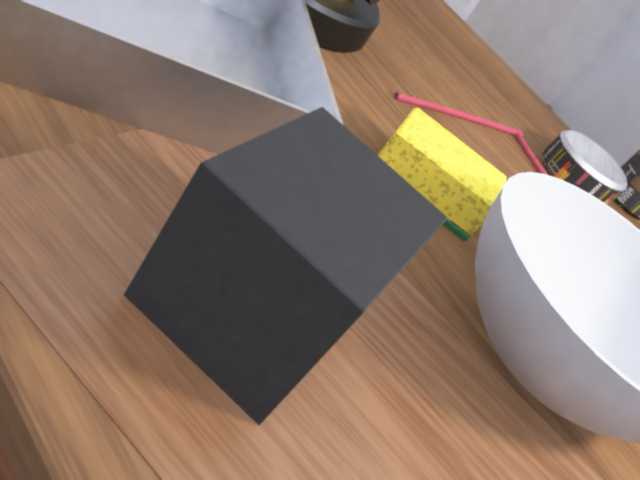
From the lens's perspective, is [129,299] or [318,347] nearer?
[318,347]

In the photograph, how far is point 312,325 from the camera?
272 mm

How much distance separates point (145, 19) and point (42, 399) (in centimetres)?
30.5

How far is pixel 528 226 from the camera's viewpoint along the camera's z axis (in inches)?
19.52

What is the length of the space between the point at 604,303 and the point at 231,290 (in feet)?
1.08

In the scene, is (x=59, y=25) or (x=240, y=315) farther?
(x=59, y=25)

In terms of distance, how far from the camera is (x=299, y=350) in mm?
280

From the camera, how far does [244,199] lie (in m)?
0.27

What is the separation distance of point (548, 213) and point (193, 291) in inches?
11.73

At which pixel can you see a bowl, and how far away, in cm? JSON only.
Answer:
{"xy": [581, 285], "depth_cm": 51.2}

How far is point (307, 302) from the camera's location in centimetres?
26.9

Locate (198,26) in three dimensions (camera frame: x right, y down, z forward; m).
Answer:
(-0.089, -0.156, 0.518)

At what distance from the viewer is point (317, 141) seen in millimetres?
325

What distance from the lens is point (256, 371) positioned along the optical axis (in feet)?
0.97

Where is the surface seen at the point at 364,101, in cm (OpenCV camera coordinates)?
(3.7, -11.6, 59.2)

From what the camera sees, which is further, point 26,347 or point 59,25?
point 59,25

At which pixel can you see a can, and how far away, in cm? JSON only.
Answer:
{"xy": [584, 166], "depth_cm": 67.9}

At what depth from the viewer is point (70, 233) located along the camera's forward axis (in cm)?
32.4

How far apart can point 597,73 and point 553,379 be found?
3974 millimetres
